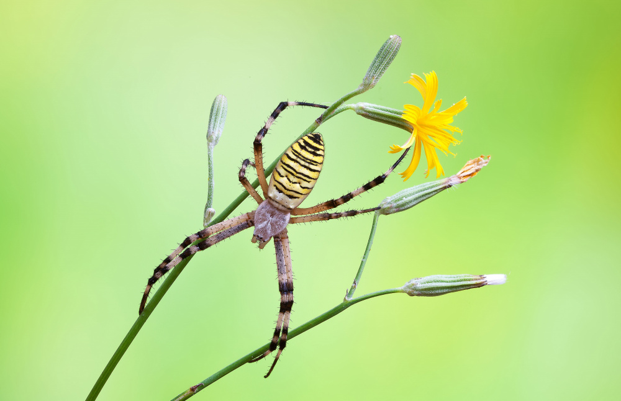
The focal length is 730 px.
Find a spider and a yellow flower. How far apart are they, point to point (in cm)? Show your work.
Spider: pixel (274, 215), depth ~ 10.2 cm
Yellow flower: pixel (429, 125), depth ~ 8.5 cm
Offset in the image plane ~ 2.2 cm
Depth offset = 10.2 - 8.5 = 1.7 cm
Total distance = sqrt(offset in the image plane**2 + depth offset**2) = sqrt(2.2**2 + 1.7**2) = 2.8 cm
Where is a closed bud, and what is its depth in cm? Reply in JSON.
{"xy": [430, 188], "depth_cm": 8.8}
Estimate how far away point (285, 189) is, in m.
0.095
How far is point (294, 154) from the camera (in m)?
0.089
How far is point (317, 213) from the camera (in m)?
0.101
